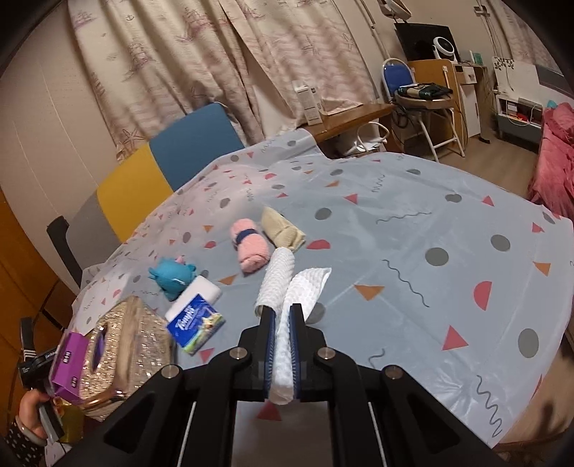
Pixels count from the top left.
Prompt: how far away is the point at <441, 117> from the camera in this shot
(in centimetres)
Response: 113.3 centimetres

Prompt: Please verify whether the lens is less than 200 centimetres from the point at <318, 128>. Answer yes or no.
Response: yes

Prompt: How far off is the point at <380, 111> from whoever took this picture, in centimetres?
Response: 76.0 centimetres

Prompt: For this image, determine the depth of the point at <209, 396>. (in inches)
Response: 2.1 inches

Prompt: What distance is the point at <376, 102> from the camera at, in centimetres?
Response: 103.4 centimetres

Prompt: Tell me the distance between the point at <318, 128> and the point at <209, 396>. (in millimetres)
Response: 971 millimetres

